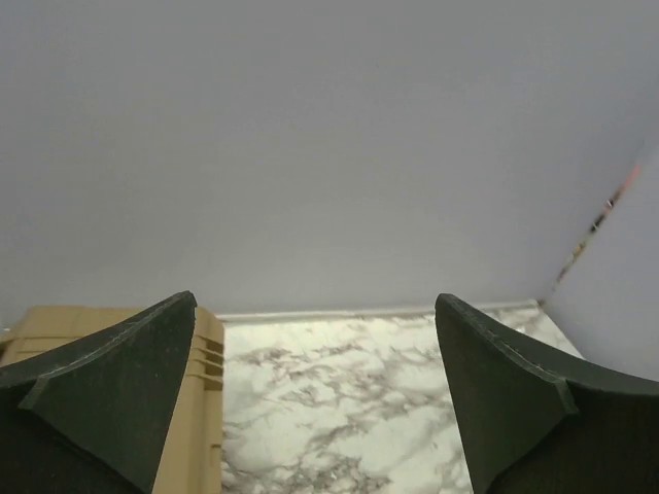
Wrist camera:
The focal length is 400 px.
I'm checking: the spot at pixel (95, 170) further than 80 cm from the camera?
Nope.
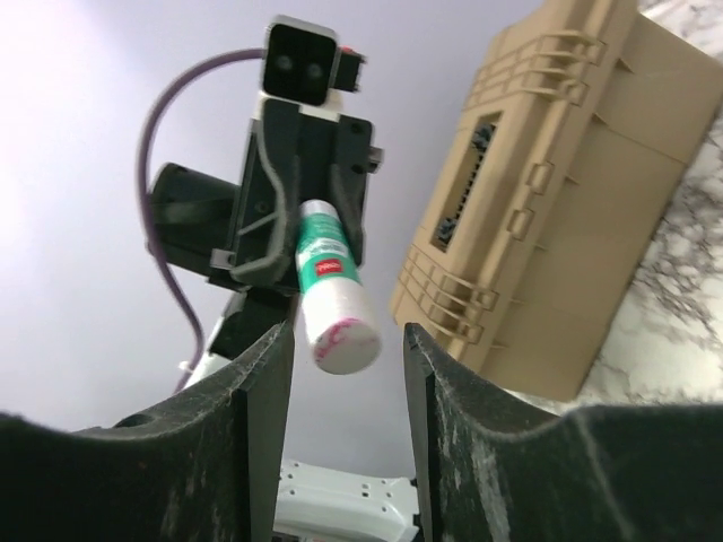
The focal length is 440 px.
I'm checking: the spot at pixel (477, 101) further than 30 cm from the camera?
Yep.
